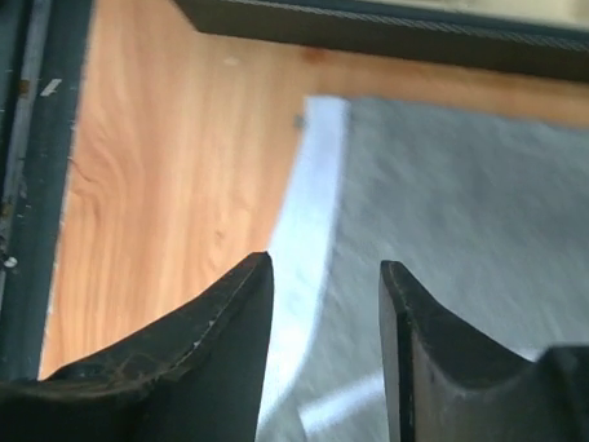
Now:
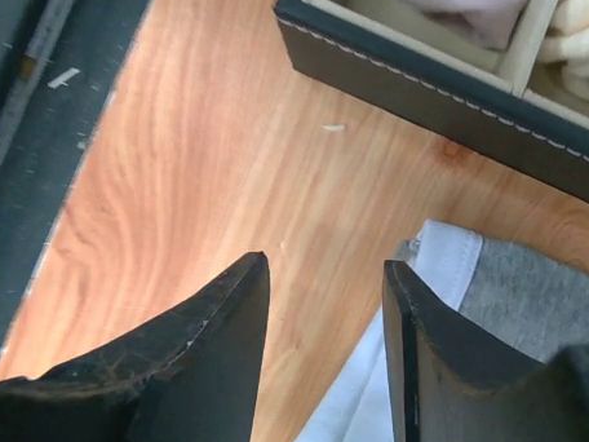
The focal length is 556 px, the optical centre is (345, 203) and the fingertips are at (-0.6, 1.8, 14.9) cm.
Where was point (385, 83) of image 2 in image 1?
[252, 17]
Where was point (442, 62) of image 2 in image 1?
out of view
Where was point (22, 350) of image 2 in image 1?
[67, 264]
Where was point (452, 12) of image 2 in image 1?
out of view
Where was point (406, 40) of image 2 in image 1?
out of view
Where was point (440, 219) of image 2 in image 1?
[316, 94]
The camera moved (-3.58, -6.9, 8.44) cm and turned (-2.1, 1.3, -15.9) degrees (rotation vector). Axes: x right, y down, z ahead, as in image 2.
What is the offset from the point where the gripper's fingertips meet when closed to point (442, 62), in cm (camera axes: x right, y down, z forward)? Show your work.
Match in image 1: out of view, so can't triangulate
Depth by eye ~ 13.9 cm
Right of the camera = (x - centre x) * depth / focal length = (442 - 345) * 13.9 / 556 = 2.4 cm
Down from the camera = (y - centre y) * depth / focal length = (62 - 203) * 13.9 / 556 = -3.5 cm
Offset = (right, down, depth) - fingertips = (2.4, -3.5, 13.9) - (-0.6, 1.8, 14.9) = (3.0, -5.3, -1.0) cm
Between the fingers? no
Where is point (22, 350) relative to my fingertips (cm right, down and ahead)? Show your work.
Match in image 1: (67, 264)
Lens distortion: small
Corrected for the turn = (67, 264) rotated by (2.1, -1.3, 15.9) degrees = (48, 163)
Parallax in y = 163 - 350 = -187 px
Pixels from centre = 163 - 203 = -40 px
Depth = (focal length * move down - pixels from centre * move ahead) / parallax = (556 * (-6.9) - (-40) * 8.44) / (-187) = (-3836.4 - (-337.6)) / (-187) = -3498.8 / (-187) = 18.7 cm
Right of the camera = (x - centre x) * depth / focal length = (22 - 345) * 18.7 / 556 = -10.9 cm
Down from the camera = (y - centre y) * depth / focal length = (350 - 203) * 18.7 / 556 = 4.9 cm
Offset = (right, down, depth) - fingertips = (-10.9, 4.9, 18.7) - (-0.6, 1.8, 14.9) = (-10.3, 3.1, 3.8) cm
Between the fingers? no
